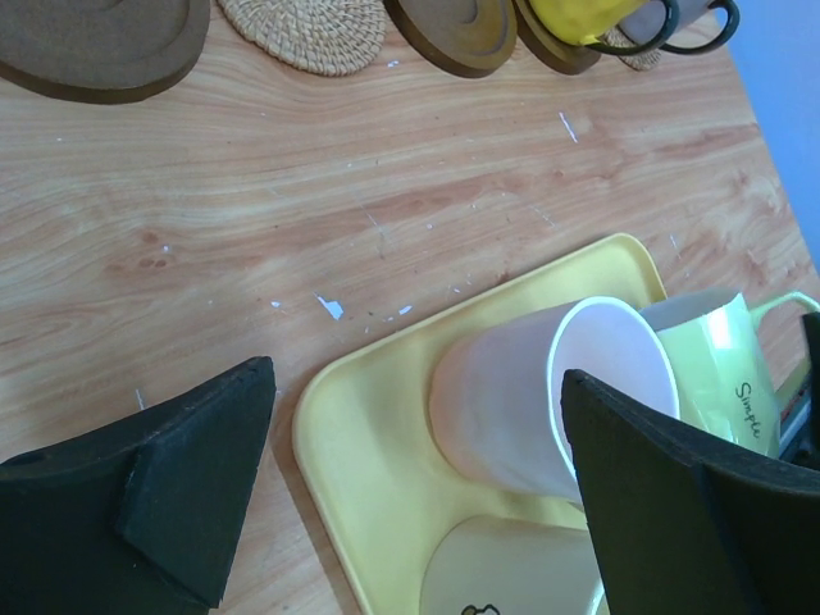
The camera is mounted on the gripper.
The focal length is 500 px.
Would the gripper still be short of the cup located at (496, 423) after advancing 2 inches in the direction it points?
no
Project the fingertip-to-woven coaster located at (323, 37) vector onto the approach axis: how long is it?
approximately 8.0 inches
How far do the arm's fingertips sit from the brown coaster located at (465, 37)?
approximately 10.6 inches
